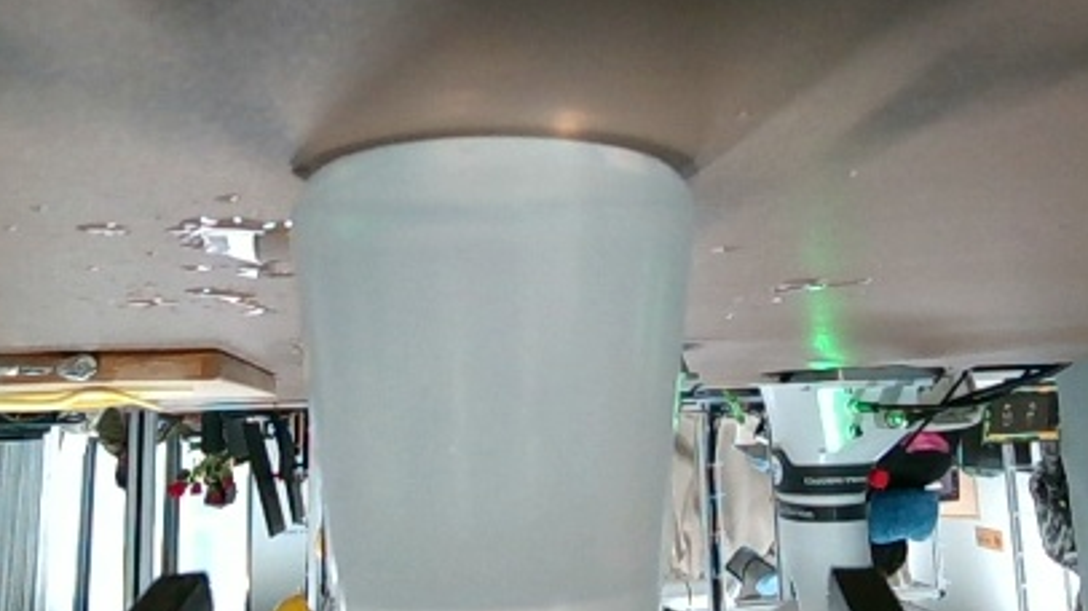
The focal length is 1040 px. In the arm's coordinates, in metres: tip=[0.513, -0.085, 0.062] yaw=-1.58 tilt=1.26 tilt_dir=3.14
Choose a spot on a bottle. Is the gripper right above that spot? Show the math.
Bottle: pixel (497, 440)
Going straight down, the gripper lands at: (520, 168)
Error right in the picture: about -0.003 m
Error up in the picture: about 0.014 m, ignoring height (the point only appears below the landing spot because of the viewpoint)
Picture right, in the arm's axes = (cos(yaw), sin(yaw)) = (cos(-1.58), sin(-1.58)) = (-0.009, -1.000)
Picture up, in the arm's axes = (-sin(yaw), cos(yaw)) = (1.000, -0.009)
Move = error right * picture right + error up * picture up = -0.003 * (-0.009, -1.000) + 0.014 * (1.000, -0.009) = (0.014, 0.003) m
New position = tip + move = (0.513, -0.085) + (0.014, 0.003) = (0.527, -0.082) m
Distance to move = sqrt(0.014^2 + 0.003^2) = 0.014 m
Lined up (within 0.02 m)? 0.014 < 0.02, so yes
